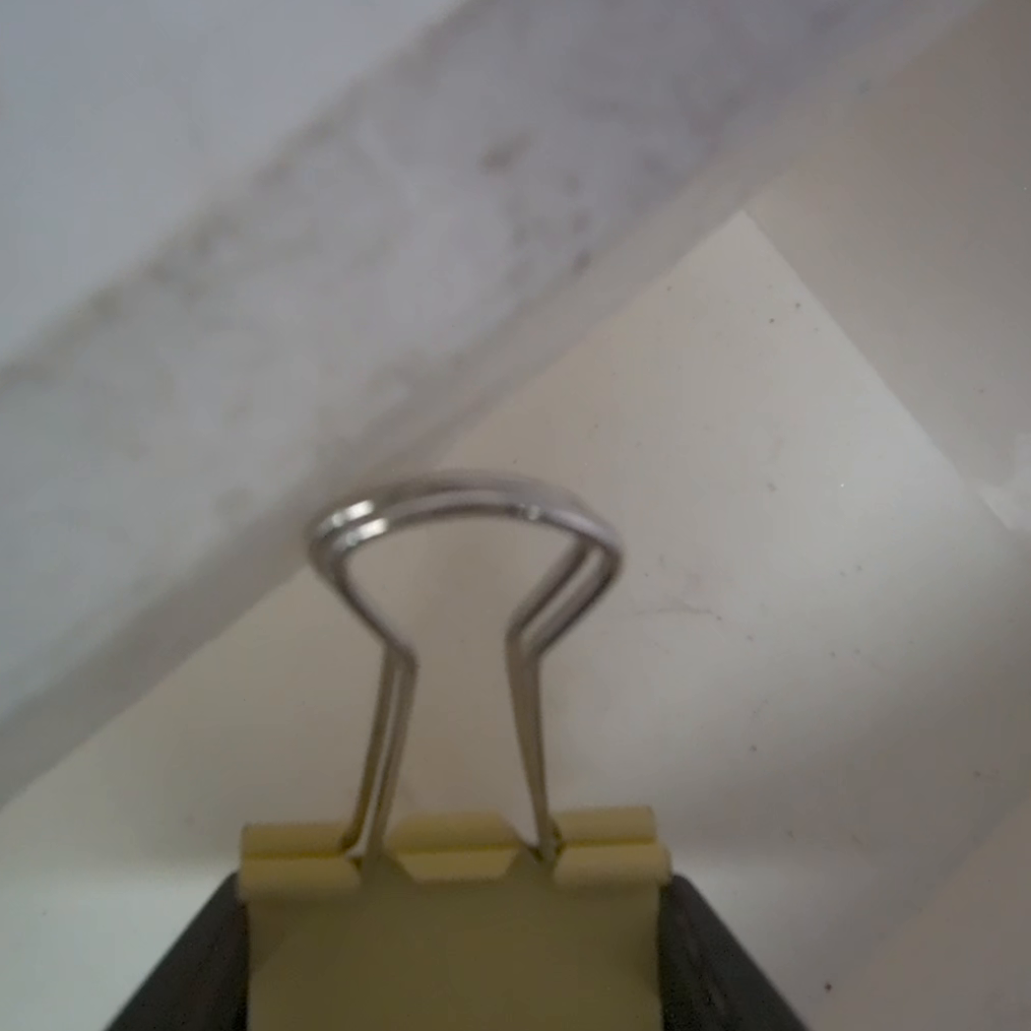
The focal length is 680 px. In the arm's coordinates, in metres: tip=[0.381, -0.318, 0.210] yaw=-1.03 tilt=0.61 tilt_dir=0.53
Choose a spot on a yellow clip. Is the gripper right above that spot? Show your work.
Yellow clip: at (446, 980)
Spot straight below the gripper: (466, 911)
Offset right in the picture: about -0.003 m
Offset up in the picture: about -0.005 m
Picture right, in the arm's axes = (cos(yaw), sin(yaw)) = (cos(-1.03), sin(-1.03)) = (0.515, -0.857)
Picture up, in the arm's axes = (-sin(yaw), cos(yaw)) = (0.857, 0.515)
Move = offset right * picture right + offset up * picture up = -0.003 * (0.515, -0.857) + (-0.005) * (0.857, 0.515) = (-0.006, 0.000) m
Goal = tip + move = (0.381, -0.318) + (-0.006, 0.000) = (0.375, -0.318) m
Length of the move = sqrt((-0.006)^2 + 0.000^2) = 0.006 m
Lined up (within 0.02 m)? 0.006 < 0.02, so yes
